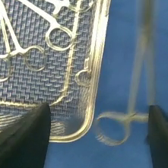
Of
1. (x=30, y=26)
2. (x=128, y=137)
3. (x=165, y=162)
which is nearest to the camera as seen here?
(x=165, y=162)

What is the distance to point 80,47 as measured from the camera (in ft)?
1.151

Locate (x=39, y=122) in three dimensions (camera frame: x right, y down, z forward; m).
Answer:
(-0.019, 0.016, 0.130)

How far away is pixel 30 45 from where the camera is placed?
1.130 ft

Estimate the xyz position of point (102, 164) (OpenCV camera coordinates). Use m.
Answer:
(0.023, 0.100, 0.374)

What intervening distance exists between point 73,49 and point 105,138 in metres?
0.115

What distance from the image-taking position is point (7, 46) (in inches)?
13.37

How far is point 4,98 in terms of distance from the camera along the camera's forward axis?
0.348 m

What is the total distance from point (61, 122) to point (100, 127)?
0.049 m

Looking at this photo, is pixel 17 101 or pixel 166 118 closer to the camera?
pixel 166 118

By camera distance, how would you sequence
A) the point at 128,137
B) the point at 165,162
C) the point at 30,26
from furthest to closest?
the point at 128,137 → the point at 30,26 → the point at 165,162

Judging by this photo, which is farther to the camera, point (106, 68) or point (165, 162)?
point (106, 68)

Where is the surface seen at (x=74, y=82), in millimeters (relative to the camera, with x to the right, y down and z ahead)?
(-11, -2, 355)

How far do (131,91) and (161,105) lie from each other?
4.4cm

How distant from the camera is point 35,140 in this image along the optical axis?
0.123m

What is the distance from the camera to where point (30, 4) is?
1.110ft

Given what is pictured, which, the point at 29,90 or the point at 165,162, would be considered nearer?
the point at 165,162

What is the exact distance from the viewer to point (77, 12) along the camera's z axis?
0.346m

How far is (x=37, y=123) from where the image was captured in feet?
0.412

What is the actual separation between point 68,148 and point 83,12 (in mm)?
163

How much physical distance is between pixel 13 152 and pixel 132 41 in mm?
286

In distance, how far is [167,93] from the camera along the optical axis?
1.226 feet

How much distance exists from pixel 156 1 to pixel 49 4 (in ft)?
0.426
